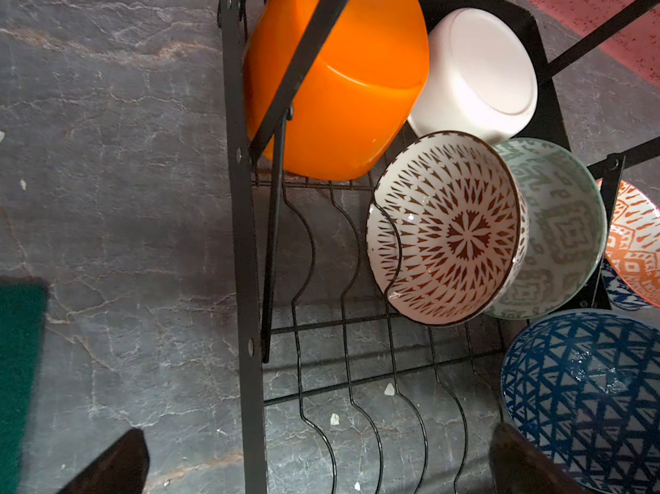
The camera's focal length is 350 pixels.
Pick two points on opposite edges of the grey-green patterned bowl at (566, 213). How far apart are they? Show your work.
Actual size ≈ 10.3 cm
Edge pixels: (544, 314), (552, 143)
Size in pixels = √((552 − 544)² + (314 − 143)²) = 171 px
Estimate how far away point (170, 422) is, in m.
0.199
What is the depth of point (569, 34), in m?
0.480
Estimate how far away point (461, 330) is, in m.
0.296
